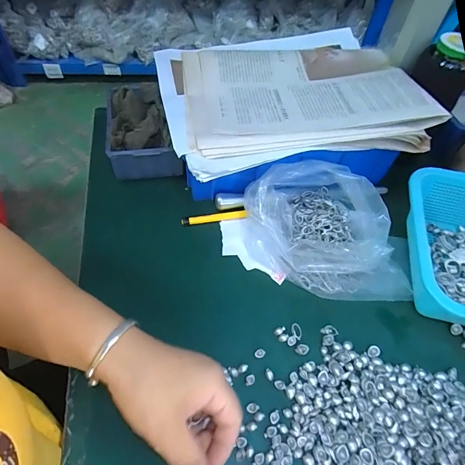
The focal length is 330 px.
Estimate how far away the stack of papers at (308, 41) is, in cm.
41.3
